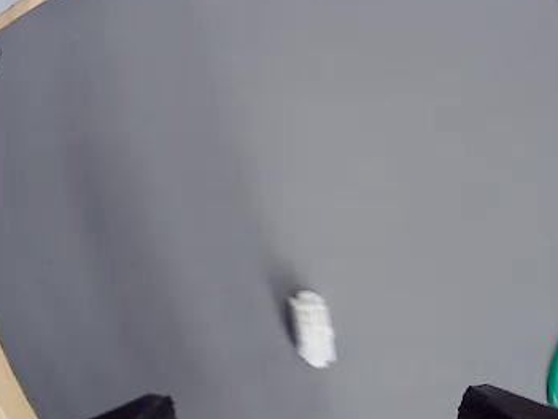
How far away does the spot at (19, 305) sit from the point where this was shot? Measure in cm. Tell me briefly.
The camera is separated from the spot at (19, 305) by 17.4cm.
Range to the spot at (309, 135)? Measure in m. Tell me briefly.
In this image, the depth of the spot at (309, 135) is roughly 0.188m.
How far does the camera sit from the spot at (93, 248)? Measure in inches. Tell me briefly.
Measured from the camera, the spot at (93, 248) is 7.0in away.
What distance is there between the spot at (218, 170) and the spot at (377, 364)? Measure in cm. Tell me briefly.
The direct distance between the spot at (218, 170) and the spot at (377, 364) works out to 10.8cm.
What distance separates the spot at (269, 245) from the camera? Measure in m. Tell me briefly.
From where the picture was taken, the spot at (269, 245) is about 0.184m away.
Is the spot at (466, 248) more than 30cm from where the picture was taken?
No
